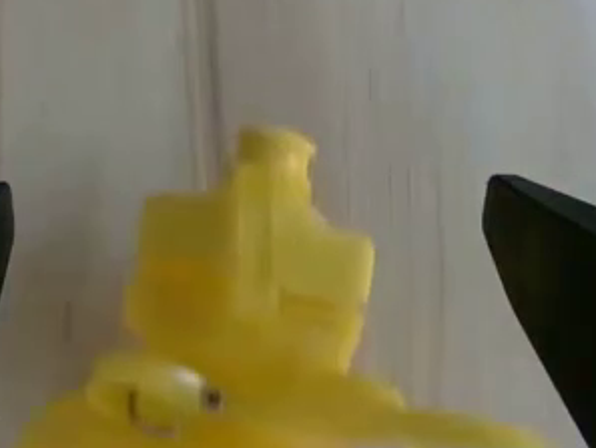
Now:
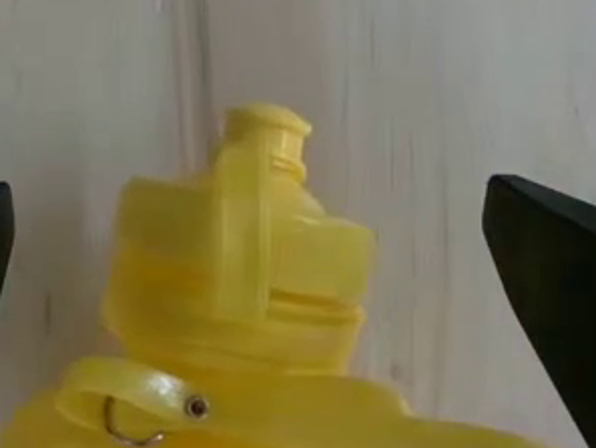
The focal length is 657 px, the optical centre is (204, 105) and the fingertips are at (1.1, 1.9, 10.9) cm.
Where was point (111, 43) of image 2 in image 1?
[129, 71]
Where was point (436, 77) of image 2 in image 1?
[430, 103]
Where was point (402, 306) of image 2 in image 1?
[400, 311]
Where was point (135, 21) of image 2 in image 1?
[152, 51]
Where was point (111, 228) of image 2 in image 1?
[130, 238]
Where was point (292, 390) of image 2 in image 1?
[302, 383]
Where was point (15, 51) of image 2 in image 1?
[40, 75]
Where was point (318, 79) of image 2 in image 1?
[322, 105]
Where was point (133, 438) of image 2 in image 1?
[156, 429]
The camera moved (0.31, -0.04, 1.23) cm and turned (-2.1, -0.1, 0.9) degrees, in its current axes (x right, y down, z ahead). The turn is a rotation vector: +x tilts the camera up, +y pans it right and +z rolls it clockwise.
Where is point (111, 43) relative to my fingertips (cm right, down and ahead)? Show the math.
Match in image 1: (129, 71)
Lens distortion: small
Without the rotation = (129, 71) rotated by (2.1, 0.1, -0.9) degrees = (129, 48)
Parallax in x = 129 - 111 = 18 px
Pixels from centre = 129 - 204 = -75 px
Depth = (focal length · move right - pixels from centre · move ahead) / parallax = (657 · 0.31 - (-75) · 1.23) / 18 = (203.67 - (-92.25)) / 18 = 295.92 / 18 = 16.4 cm
Right of the camera = (x - centre x) · depth / focal length = (111 - 204) · 16.4 / 657 = -2.3 cm
Down from the camera = (y - centre y) · depth / focal length = (43 - 105) · 16.4 / 657 = -1.5 cm
From the fingertips = (right, down, depth) - fingertips = (-2.3, -1.5, 16.4) - (1.1, 1.9, 10.9) = (-3.4, -3.4, 5.5) cm
Between the fingers? no
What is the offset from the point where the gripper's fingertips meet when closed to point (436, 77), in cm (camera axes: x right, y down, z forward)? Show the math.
Match in image 1: (430, 103)
Lens distortion: small
Without the rotation = (430, 103) rotated by (2.1, 0.1, -0.9) degrees = (431, 75)
Parallax in x = 431 - 436 = -5 px, too small to triangulate
Depth ≈ 16.8 cm
Right of the camera = (x - centre x) · depth / focal length = (436 - 204) · 16.8 / 657 = 5.9 cm
Down from the camera = (y - centre y) · depth / focal length = (77 - 105) · 16.8 / 657 = -0.7 cm
From the fingertips = (right, down, depth) - fingertips = (5.9, -0.7, 16.8) - (1.1, 1.9, 10.9) = (4.8, -2.6, 5.9) cm
Between the fingers? no
